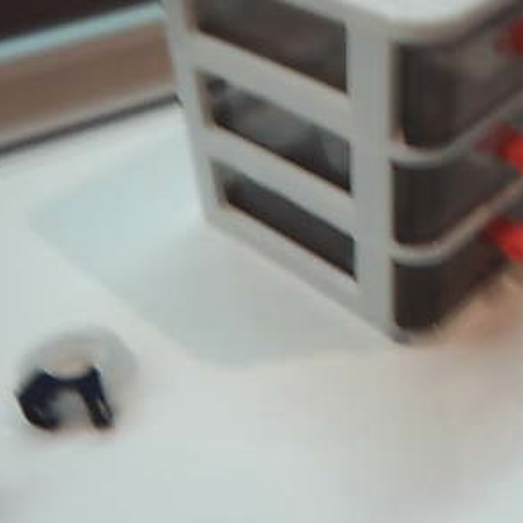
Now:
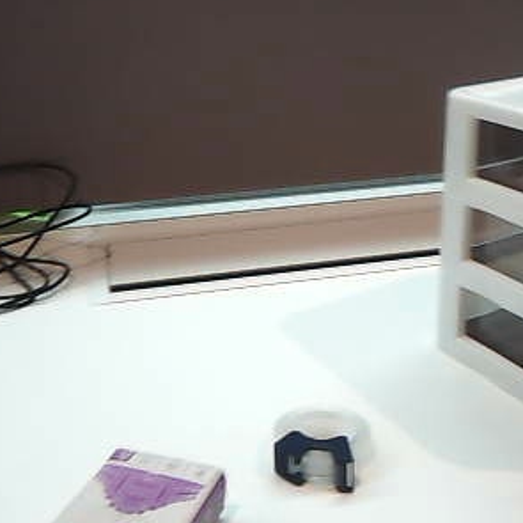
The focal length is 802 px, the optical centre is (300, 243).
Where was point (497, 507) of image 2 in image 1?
[261, 407]
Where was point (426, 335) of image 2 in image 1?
[188, 207]
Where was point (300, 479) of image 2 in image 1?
[53, 423]
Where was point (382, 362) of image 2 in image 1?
[142, 249]
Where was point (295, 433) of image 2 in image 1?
[38, 372]
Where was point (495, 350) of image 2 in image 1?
[259, 218]
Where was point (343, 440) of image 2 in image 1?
[90, 372]
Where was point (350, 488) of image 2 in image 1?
[107, 421]
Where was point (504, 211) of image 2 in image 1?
[233, 73]
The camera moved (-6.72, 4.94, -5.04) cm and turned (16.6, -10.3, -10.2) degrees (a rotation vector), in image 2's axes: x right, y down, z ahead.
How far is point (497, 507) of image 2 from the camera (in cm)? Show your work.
Match in image 1: (261, 407)
Lens distortion: small
With the camera's turn undone = (261, 407) rotated by (-16.6, 10.3, 10.2) degrees = (355, 675)
Shift in y = 675 − 507 = 168 px
Pixels from centre = 675 − 243 = 432 px
Depth = (focal length × move down − pixels from centre × move ahead) / shift = (802 × 4.94 − 432 × (-5.04)) / 168 = (3961.88 − (-2177.28)) / 168 = 6139.16 / 168 = 36.5 cm
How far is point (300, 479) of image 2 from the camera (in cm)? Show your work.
Match in image 1: (53, 423)
Lens distortion: small
With the camera's turn undone = (53, 423) rotated by (-16.6, 10.3, 10.2) degrees = (136, 637)
Shift in x = 136 − 300 = -164 px
Pixels from centre = 136 − 300 = -164 px
Depth = (focal length × move right − pixels from centre × move ahead) / shift = (802 × (-6.72) − (-164) × (-5.04)) / (-164) = (-5389.44 − 826.56) / (-164) = -6216 / (-164) = 37.9 cm
